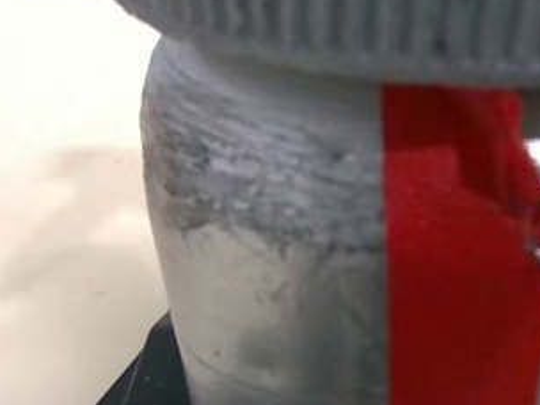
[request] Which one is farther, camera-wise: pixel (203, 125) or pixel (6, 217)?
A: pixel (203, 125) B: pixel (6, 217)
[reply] B
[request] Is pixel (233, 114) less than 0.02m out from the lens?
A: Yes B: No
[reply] B
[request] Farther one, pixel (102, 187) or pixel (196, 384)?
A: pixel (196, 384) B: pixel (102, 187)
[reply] B
